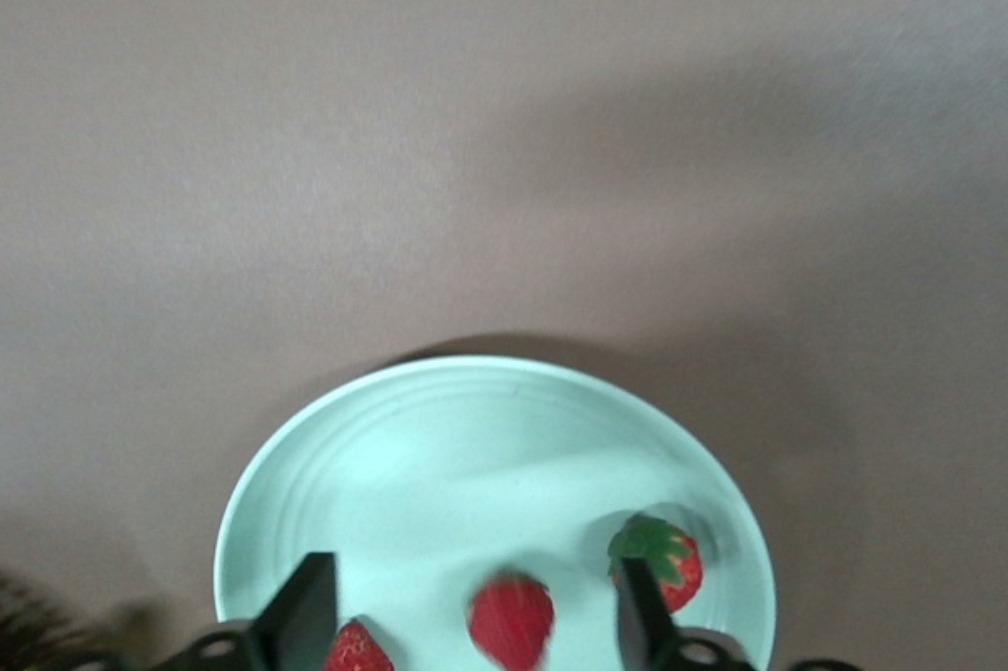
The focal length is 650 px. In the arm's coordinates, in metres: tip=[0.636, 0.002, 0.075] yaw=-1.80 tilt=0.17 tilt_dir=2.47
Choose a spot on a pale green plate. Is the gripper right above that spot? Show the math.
Pale green plate: pixel (479, 439)
Where the gripper would land: (503, 487)
Error right in the image ≈ -0.007 m
Error up in the image ≈ 0.019 m
Image right, in the arm's axes = (cos(yaw), sin(yaw)) = (cos(-1.80), sin(-1.80)) = (-0.227, -0.974)
Image up, in the arm's axes = (-sin(yaw), cos(yaw)) = (0.974, -0.227)
Move = error right × image right + error up × image up = -0.007 × (-0.227, -0.974) + 0.019 × (0.974, -0.227) = (0.020, 0.003) m
Target = tip + move = (0.636, 0.002) + (0.020, 0.003) = (0.656, 0.005) m
Distance to move = √(0.020² + 0.003²) = 0.02022 m
Lined up (within 0.02 m)? 0.02022 ≥ 0.02, so no
